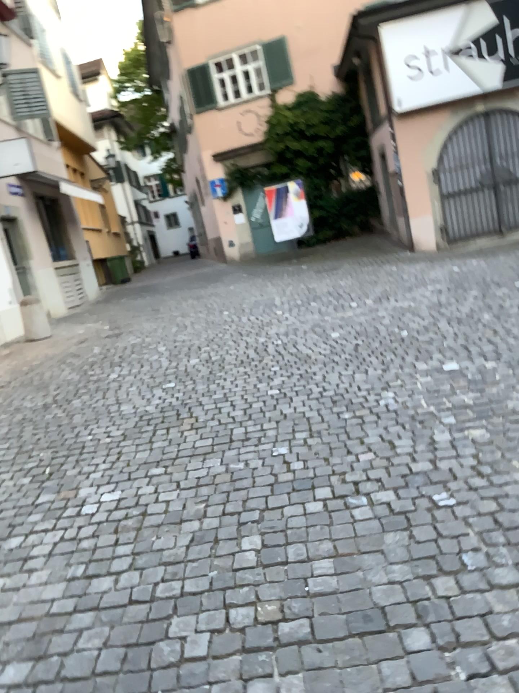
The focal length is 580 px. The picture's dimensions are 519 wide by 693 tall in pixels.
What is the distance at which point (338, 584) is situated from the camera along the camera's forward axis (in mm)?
2111

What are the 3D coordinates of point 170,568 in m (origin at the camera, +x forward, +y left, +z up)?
(2.40, 0.36, -0.94)

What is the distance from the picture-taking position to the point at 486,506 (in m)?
2.41

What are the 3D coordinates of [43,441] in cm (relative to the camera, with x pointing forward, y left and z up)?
(425, 157, -75)

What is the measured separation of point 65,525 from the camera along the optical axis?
2934mm

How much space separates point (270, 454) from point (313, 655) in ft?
5.17

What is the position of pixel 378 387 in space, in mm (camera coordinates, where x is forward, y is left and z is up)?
(4141, -855, -342)

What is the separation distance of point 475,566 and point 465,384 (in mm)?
1977

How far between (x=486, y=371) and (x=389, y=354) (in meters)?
0.93

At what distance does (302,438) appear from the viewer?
137 inches

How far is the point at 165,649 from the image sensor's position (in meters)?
1.95

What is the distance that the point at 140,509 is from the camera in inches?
116

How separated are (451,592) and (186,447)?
2.05 m

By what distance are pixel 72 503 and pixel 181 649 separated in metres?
1.44

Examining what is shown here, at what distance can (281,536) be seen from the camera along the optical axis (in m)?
2.49

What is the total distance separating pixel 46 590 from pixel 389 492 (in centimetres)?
154

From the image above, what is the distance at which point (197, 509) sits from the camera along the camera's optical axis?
2.86m

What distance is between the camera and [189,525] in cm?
271
